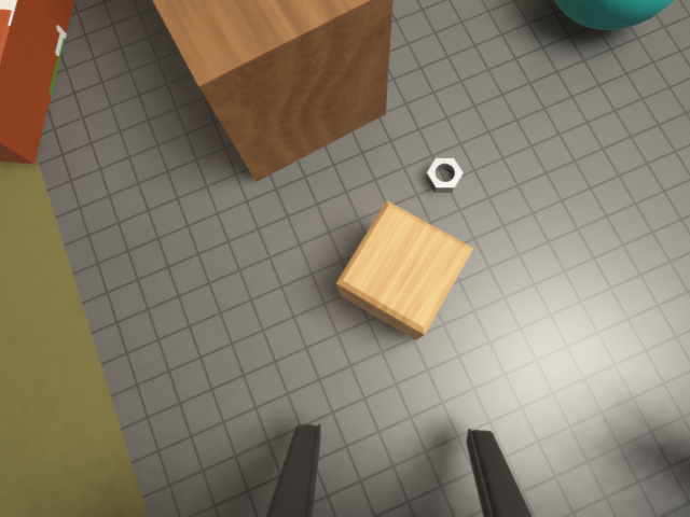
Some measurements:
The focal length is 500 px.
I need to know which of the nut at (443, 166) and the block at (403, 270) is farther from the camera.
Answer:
The nut
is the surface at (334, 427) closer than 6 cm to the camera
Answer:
No
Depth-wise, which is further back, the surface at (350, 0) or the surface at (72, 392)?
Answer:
The surface at (72, 392)
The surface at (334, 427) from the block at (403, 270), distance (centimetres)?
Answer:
5.2 cm
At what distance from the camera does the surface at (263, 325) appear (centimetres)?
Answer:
15.3 cm
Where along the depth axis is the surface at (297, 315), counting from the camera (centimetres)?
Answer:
15.4 cm
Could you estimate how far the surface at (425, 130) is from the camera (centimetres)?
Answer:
16.5 cm
